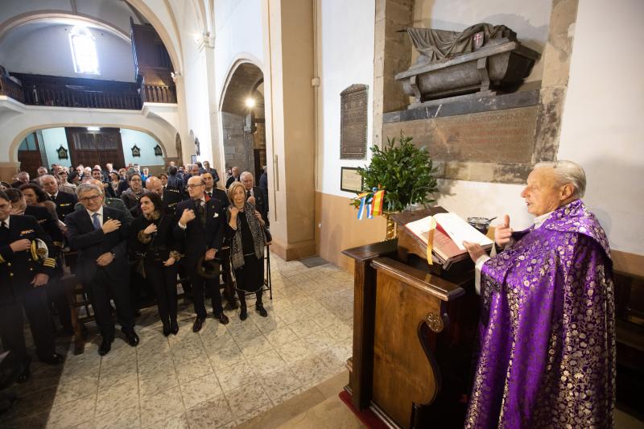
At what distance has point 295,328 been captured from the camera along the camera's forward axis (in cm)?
349

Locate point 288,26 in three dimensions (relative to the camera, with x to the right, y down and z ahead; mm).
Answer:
(-574, -3222, 5090)

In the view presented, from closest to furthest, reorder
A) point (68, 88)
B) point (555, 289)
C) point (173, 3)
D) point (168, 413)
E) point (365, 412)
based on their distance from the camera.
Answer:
point (555, 289) → point (365, 412) → point (168, 413) → point (173, 3) → point (68, 88)

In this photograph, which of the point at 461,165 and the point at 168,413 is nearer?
the point at 168,413

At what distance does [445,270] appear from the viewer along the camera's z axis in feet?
4.93

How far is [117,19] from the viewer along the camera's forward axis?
57.6ft

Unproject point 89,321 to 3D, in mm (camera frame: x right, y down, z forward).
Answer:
(-2606, 1201, 3324)

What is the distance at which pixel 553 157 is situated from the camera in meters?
2.56

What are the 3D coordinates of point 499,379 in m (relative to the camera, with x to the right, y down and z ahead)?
(0.87, 0.81, 1.46)

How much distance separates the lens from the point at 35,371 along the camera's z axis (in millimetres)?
2816

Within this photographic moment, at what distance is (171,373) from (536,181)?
3.28m

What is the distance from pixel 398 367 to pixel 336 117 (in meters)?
4.23

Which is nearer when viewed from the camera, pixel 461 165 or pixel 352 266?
pixel 461 165

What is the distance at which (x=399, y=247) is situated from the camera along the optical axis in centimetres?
181

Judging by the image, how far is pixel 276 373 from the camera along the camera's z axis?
9.12ft

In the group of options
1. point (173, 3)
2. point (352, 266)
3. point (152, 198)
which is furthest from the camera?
point (173, 3)

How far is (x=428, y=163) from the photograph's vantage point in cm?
347

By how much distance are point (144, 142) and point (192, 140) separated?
786 cm

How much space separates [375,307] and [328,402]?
832 millimetres

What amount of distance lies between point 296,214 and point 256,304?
7.32 ft

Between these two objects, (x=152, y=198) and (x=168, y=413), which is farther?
(x=152, y=198)

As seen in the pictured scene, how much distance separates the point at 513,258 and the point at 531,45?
274 centimetres

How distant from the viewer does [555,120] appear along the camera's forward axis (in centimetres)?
253
